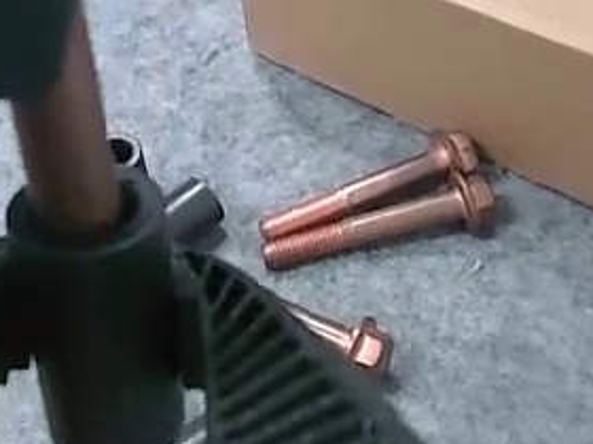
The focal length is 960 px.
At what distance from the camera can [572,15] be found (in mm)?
343

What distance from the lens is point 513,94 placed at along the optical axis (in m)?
0.290

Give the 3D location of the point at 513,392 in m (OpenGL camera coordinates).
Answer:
(0.057, -0.045, -0.278)

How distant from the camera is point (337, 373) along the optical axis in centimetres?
10.8

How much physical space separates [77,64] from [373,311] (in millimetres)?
199

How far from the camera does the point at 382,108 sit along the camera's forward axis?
1.080ft

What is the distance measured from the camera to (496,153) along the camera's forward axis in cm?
31.6

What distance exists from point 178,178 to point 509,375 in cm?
11.7

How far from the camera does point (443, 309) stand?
293 mm

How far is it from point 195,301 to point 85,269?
15mm

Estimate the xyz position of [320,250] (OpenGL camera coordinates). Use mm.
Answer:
(7, -9, -303)

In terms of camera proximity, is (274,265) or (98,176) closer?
(98,176)

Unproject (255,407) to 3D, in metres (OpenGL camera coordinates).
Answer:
(-0.004, -0.019, -0.103)

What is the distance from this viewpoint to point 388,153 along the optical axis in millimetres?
322

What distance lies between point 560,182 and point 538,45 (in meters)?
0.054

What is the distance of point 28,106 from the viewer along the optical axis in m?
0.105

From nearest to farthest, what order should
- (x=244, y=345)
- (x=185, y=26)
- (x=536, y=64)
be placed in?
(x=244, y=345)
(x=536, y=64)
(x=185, y=26)

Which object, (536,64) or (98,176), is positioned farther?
(536,64)

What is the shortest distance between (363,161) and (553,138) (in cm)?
5.9

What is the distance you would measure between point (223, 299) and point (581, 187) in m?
0.208

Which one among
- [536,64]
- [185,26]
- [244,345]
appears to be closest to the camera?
[244,345]

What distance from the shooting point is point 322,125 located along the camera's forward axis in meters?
0.329

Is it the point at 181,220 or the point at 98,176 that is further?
the point at 181,220
